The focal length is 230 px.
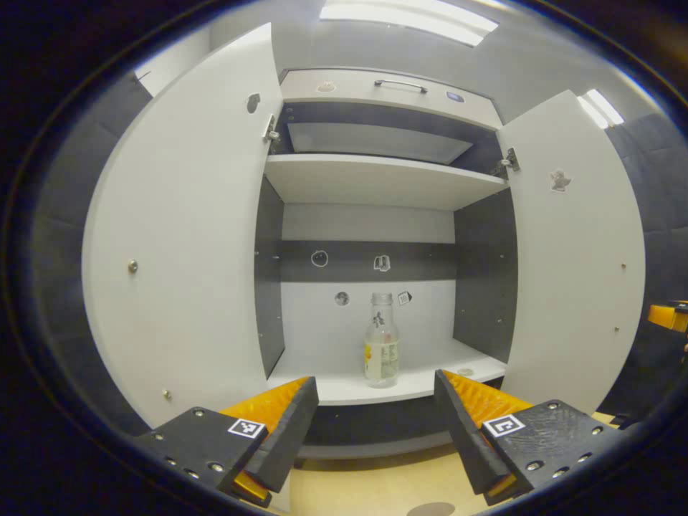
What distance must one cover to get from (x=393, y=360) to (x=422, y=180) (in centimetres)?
40.2

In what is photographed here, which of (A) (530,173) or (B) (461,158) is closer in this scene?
(A) (530,173)

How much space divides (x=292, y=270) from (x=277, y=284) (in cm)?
6.3

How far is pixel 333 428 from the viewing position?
0.423m

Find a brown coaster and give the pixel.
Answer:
(433, 509)

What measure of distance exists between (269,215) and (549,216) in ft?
1.789

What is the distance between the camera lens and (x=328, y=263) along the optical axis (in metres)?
0.613

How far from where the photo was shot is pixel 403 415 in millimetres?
468

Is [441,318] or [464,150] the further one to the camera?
[441,318]

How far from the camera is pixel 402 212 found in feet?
2.053

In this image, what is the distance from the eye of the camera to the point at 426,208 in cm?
62.3

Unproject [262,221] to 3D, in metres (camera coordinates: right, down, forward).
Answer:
(-0.160, -0.080, 0.425)

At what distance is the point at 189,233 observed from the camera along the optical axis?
6.63 inches

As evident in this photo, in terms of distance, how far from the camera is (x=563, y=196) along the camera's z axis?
224 mm

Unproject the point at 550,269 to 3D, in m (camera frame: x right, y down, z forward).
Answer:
(0.342, 0.021, 0.267)

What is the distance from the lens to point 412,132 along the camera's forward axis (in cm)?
46.2

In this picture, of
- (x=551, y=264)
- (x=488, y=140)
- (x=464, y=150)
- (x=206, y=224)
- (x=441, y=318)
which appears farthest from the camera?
(x=441, y=318)

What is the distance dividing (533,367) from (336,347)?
1.635ft

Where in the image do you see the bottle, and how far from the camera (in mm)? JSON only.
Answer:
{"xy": [381, 340], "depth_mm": 371}
